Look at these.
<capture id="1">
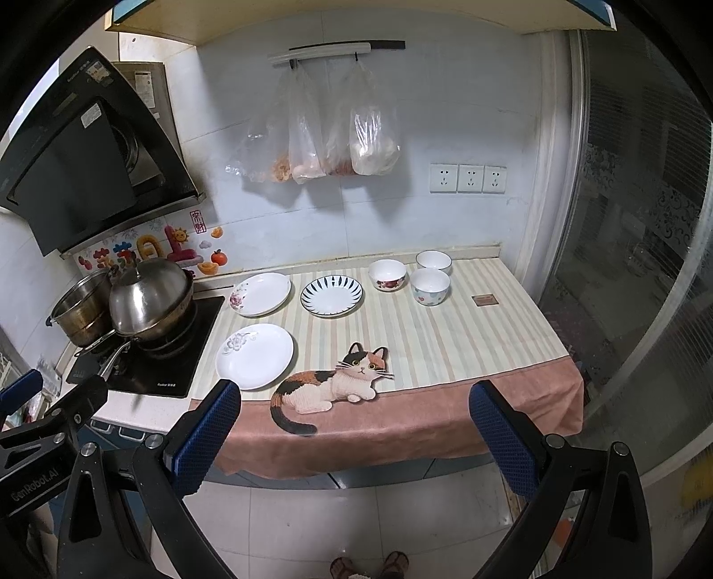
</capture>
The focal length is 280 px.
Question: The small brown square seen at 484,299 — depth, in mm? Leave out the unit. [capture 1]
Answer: 740

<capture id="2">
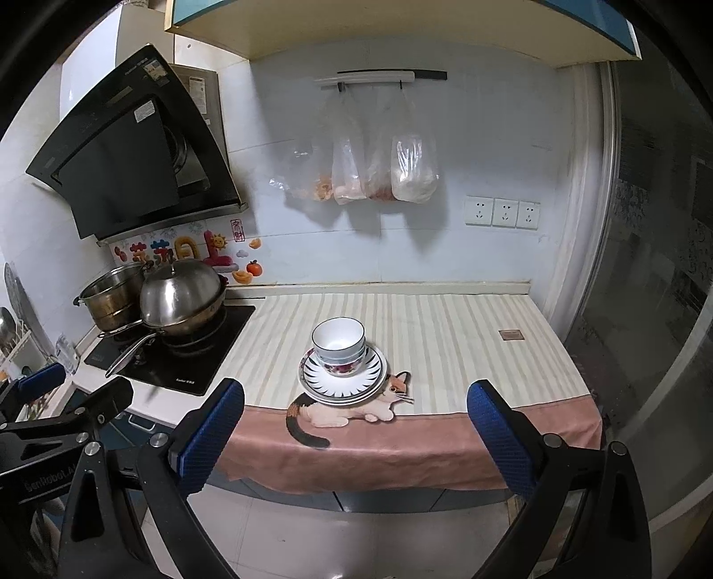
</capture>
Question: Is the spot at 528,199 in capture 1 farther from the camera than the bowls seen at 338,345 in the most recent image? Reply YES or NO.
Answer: YES.

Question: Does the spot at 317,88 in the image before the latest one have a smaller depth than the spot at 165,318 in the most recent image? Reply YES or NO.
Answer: YES.

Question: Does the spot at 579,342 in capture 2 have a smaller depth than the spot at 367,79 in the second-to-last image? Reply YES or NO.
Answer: NO.

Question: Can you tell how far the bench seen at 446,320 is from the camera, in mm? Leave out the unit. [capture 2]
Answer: 786

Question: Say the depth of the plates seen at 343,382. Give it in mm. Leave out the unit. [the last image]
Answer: 588

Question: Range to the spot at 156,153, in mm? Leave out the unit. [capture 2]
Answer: 475

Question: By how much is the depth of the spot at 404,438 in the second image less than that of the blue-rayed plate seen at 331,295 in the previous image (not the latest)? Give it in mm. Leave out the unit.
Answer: 332

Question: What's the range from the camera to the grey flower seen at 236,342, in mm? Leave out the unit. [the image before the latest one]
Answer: 687

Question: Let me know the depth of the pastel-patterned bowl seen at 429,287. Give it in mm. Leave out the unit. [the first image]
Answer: 735

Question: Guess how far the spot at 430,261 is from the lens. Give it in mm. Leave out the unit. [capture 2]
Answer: 851

